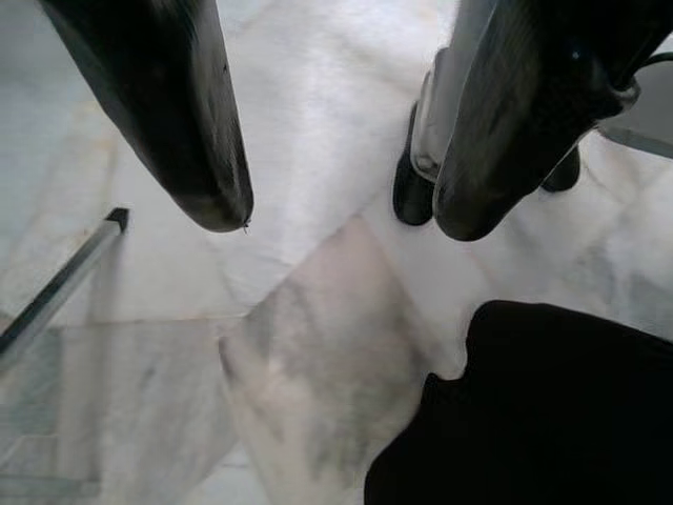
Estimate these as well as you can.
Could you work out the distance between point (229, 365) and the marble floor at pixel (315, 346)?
about 0.133 m
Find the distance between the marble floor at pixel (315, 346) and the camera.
about 0.632 m
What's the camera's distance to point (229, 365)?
about 0.630 m
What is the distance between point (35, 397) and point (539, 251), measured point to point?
about 0.789 m
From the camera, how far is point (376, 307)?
about 0.631 m
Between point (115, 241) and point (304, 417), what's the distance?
about 0.388 m
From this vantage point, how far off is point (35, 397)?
about 0.623 m
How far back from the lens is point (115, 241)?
about 0.624 m
